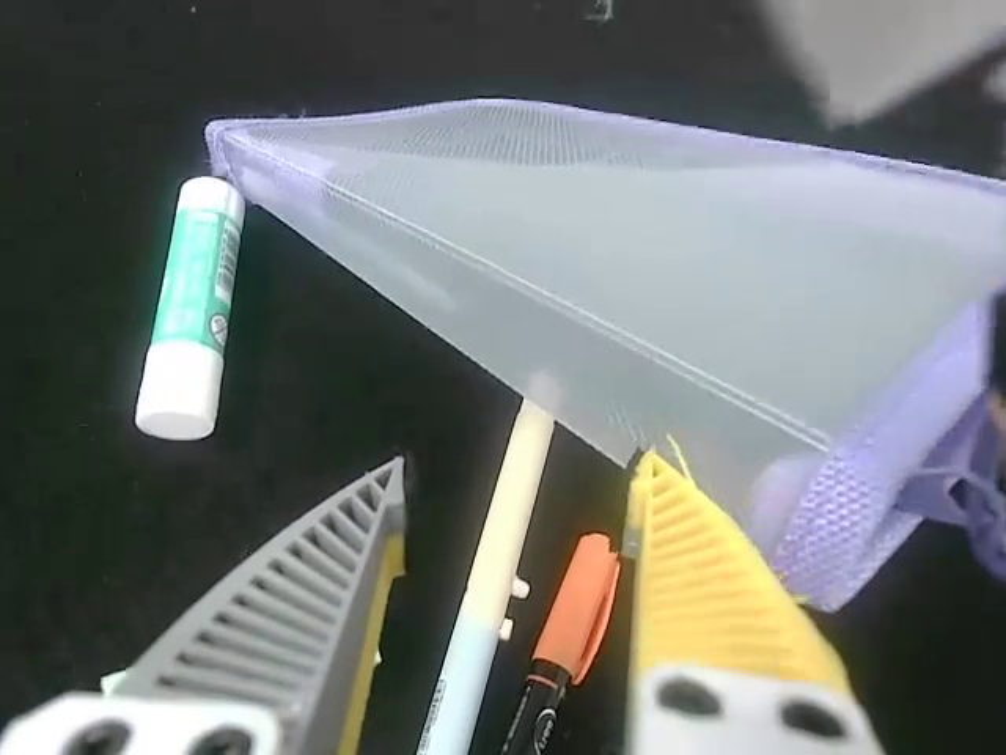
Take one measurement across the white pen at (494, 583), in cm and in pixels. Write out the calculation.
Physical size ≈ 1.3 cm
Opposite edges: (469, 576), (511, 589)
Apparent size = √((511 − 469)² + (589 − 576)²) = 44 px
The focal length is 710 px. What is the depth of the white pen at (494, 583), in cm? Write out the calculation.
Depth = focal length × physical size / apparent size = 710 × 1.3 / 44 = 21.0 cm
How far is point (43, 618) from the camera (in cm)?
18.6
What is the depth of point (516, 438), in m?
0.23
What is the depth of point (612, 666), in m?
0.20
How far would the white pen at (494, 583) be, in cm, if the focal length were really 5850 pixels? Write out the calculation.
Depth = focal length × physical size / apparent size = 5850 × 1.3 / 44 = 172.8 cm
